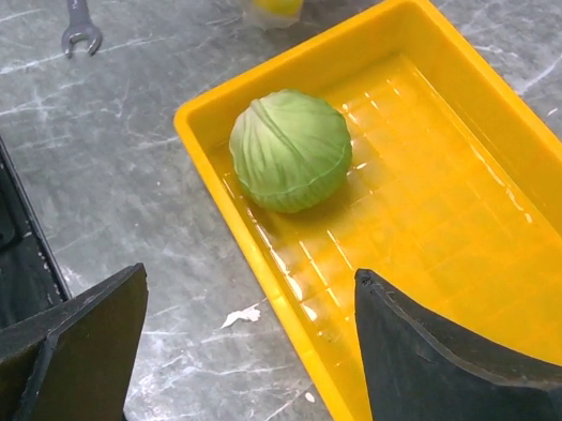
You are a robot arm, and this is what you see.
Depth of the green cabbage from the viewer (centimeters)? Answer: 34.2 cm or so.
Measure the sideways offset of the green cabbage from the jaws. Measure in centimeters. Answer: That's 2.3 cm to the right.
